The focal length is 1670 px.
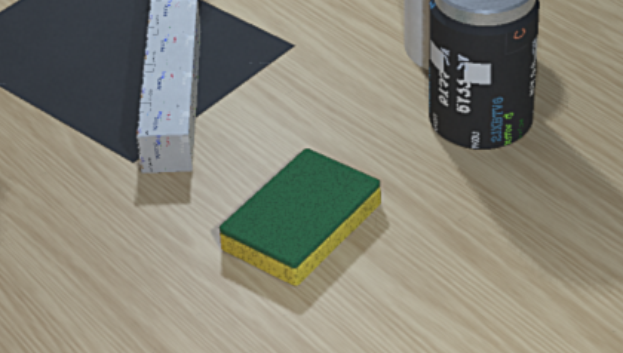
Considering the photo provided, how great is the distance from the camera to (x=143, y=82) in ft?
4.543

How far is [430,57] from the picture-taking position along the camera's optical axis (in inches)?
52.67

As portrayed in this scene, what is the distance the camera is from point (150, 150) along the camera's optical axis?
4.402 feet

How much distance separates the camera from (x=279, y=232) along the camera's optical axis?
4.145ft

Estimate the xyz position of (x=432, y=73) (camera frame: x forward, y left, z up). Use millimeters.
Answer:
(1343, -97, 83)

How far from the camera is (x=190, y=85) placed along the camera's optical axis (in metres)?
1.379

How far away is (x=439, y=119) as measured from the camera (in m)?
1.360

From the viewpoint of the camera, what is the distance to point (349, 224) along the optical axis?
1.285 meters

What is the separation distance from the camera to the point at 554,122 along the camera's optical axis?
54.61 inches

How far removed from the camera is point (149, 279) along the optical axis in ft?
4.155

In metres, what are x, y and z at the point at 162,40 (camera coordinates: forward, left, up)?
(1.427, 0.128, 0.116)

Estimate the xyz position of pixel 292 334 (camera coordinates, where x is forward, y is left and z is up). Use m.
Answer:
(1.218, 0.013, -0.115)
